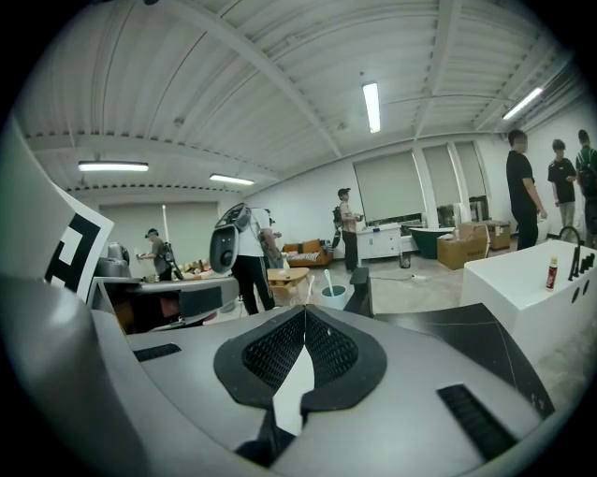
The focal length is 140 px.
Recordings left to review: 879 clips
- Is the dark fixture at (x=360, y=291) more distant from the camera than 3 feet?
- No
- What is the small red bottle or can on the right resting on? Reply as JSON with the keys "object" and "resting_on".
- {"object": "small red bottle or can", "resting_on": "white counter"}
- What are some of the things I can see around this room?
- People, cardboard boxes, a sofa, windows, a white counter, a gripper
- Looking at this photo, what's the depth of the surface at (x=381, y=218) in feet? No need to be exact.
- 10 feet
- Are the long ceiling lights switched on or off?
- The ceiling lights are switched on.
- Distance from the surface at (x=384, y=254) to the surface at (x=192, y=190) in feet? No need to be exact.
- 17 feet
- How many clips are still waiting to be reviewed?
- 879 clips
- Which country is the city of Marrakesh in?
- Marrakesh is in Morocco.
